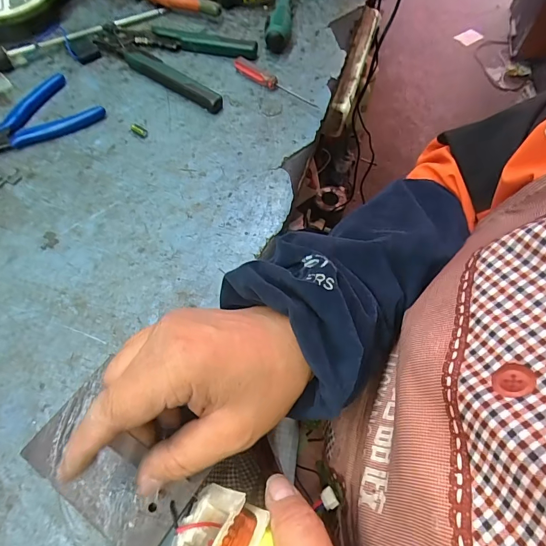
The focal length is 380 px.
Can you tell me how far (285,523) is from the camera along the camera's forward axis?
19.0 cm

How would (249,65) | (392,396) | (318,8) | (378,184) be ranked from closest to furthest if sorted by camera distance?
(392,396)
(249,65)
(318,8)
(378,184)

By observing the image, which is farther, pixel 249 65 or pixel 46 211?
pixel 249 65

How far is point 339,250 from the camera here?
0.260 m

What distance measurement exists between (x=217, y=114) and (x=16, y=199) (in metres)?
0.211

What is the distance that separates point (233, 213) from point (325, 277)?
0.474 feet

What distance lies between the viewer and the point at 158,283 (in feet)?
1.034

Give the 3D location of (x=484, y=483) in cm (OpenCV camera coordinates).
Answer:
(8.8, 8.8, 15.9)

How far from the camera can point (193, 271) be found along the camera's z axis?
12.64 inches

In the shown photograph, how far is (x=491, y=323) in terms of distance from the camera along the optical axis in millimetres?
188

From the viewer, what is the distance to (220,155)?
38.4cm

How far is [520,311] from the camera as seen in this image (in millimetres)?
184

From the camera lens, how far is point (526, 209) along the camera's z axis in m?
0.233

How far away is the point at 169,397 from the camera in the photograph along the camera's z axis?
0.617 feet

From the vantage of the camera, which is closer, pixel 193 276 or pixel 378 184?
pixel 193 276

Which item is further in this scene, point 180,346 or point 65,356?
point 65,356

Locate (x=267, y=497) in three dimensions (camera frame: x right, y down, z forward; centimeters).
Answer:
(-0.3, 12.1, 20.7)

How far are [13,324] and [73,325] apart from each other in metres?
0.046

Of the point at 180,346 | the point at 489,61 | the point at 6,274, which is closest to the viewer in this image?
the point at 180,346

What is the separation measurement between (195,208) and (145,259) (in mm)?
65

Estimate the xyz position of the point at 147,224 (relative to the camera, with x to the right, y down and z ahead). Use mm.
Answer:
(-112, -43, 342)

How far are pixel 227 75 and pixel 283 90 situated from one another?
0.070 m

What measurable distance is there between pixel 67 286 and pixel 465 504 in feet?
0.994
